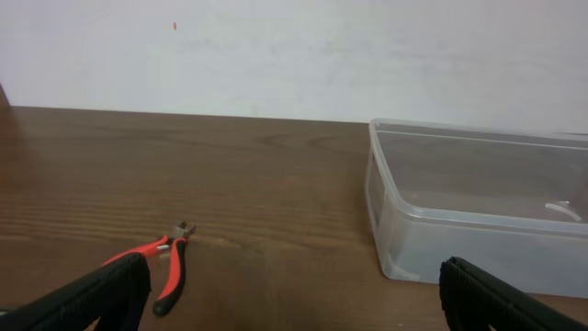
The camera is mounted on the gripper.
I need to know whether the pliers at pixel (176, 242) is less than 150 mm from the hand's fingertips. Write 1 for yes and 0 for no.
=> 0
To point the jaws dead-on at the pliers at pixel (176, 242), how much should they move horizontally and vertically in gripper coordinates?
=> 122 mm to the left; 133 mm down
